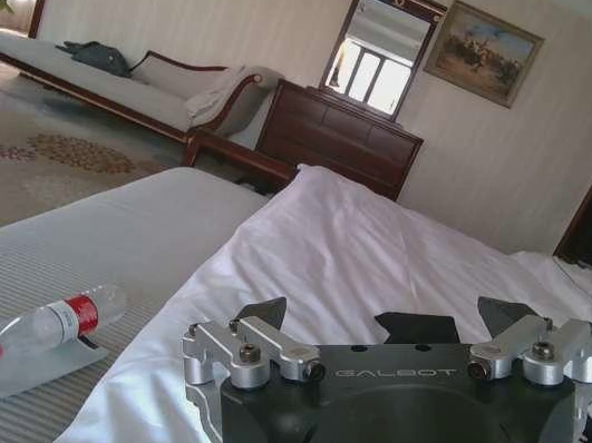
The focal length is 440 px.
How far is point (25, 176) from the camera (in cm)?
206.2
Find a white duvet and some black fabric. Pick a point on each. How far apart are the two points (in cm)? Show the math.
White duvet: pixel (350, 256), depth ≈ 103.4 cm
Black fabric: pixel (405, 327), depth ≈ 74.2 cm
Gap across the image ≈ 13.1 cm
Depth gap = 103.4 − 74.2 = 29.2 cm
Straight-line distance = √(gap across the image² + depth gap²) = √(13.1² + 29.2²) = 32.0 cm
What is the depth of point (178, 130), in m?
3.025
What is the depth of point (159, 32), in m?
3.577
